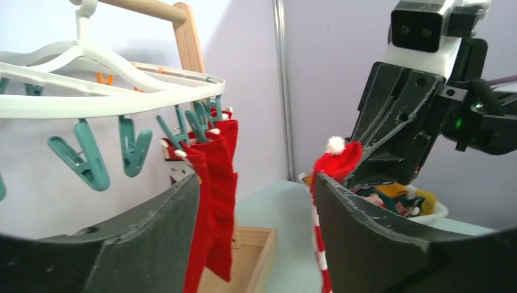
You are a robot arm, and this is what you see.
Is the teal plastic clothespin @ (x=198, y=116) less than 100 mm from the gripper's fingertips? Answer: No
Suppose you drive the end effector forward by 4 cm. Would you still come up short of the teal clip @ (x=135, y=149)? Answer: Yes
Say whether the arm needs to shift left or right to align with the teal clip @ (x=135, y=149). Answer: Left
